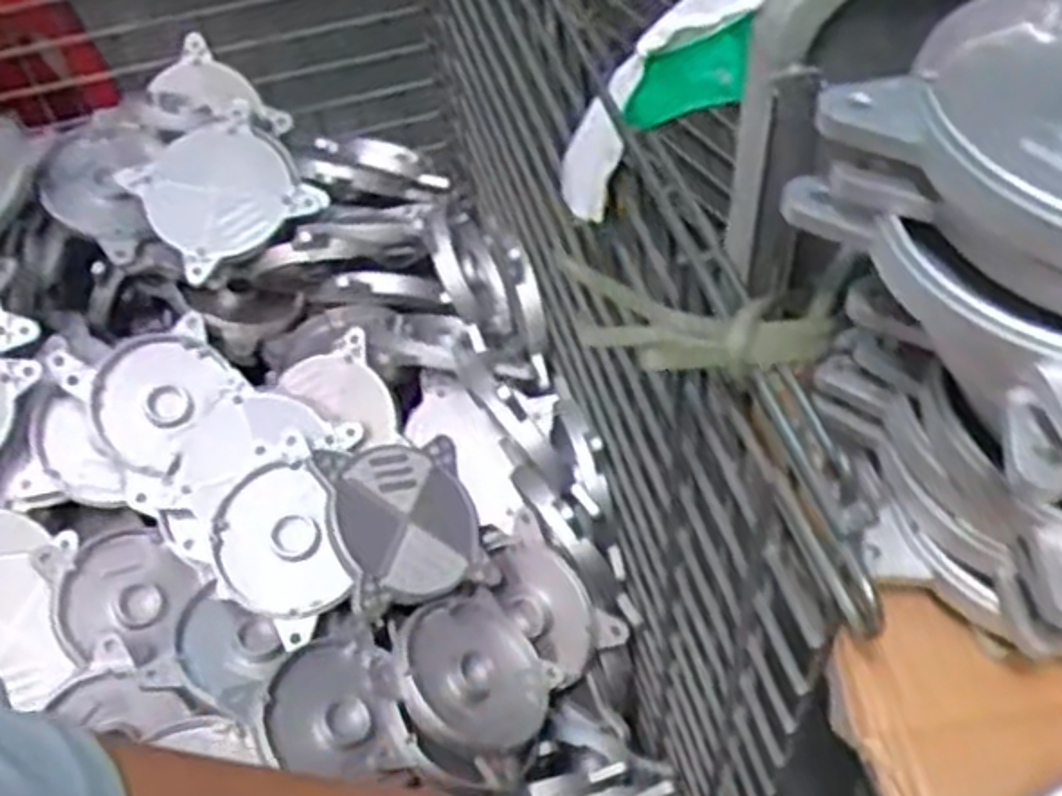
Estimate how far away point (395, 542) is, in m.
0.938
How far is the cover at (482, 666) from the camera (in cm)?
91.5
